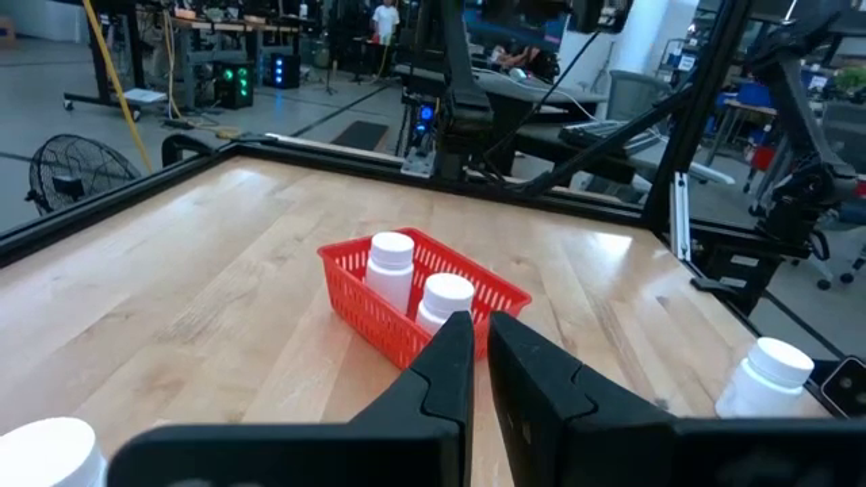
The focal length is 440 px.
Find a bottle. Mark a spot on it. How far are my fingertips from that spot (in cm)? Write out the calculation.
Where the fingertips would meet: at (477, 325), depth: about 11.0 cm
Bottle: at (389, 268), depth: about 35.8 cm
Ahead = object depth - fingertip depth = 35.8 - 11.0 = 24.8 cm
Right of the fingertips: about -4.9 cm
Down from the fingertips: about -0.3 cm
Distance = sqrt(ahead^2 + right^2 + down^2) = sqrt(24.8^2 + (-4.9)^2 + (-0.3)^2) = 25.3 cm
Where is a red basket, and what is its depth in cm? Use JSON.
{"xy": [389, 329], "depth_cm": 33.0}
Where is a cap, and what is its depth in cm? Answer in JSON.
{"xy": [782, 364], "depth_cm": 30.6}
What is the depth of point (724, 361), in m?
0.421
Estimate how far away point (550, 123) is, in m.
1.149
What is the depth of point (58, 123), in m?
2.971
